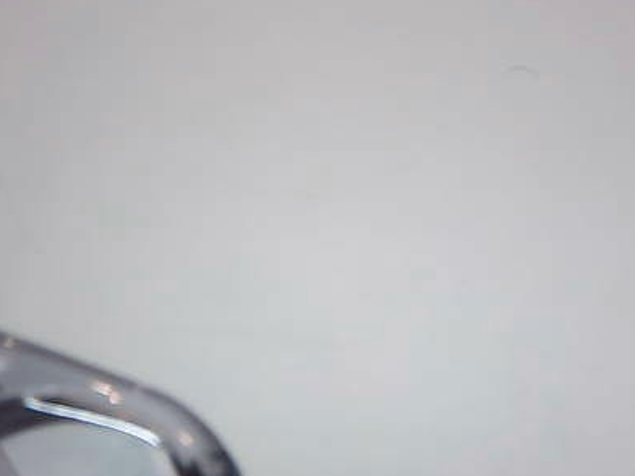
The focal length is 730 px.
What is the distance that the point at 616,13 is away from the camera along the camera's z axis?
0.246 metres

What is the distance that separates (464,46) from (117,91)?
0.114 metres

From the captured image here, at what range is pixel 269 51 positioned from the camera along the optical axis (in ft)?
0.815

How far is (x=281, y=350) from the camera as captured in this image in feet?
0.582

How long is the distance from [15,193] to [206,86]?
0.068 meters

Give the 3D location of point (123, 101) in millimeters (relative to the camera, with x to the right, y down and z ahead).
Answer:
(-62, -44, 238)

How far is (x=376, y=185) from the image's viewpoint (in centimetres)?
20.8

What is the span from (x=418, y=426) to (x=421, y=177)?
75 mm

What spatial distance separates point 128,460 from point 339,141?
10.8cm

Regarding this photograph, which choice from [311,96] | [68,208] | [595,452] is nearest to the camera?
[595,452]

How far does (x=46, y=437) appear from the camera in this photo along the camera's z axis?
0.538ft

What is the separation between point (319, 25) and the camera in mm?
255

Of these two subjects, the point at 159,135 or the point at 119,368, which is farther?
the point at 159,135

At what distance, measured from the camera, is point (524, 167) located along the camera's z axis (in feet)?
0.681

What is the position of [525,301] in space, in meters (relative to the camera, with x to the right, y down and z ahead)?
(0.051, 0.016, 0.181)

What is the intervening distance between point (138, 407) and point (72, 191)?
75mm

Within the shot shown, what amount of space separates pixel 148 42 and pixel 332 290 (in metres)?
0.123

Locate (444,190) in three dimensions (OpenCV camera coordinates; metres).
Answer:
(0.035, -0.013, 0.205)

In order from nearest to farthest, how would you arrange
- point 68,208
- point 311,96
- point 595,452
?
point 595,452 → point 68,208 → point 311,96

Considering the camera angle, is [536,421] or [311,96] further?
[311,96]

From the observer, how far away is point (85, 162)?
222 millimetres

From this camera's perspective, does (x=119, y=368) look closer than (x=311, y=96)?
Yes

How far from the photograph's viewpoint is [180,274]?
0.193 metres
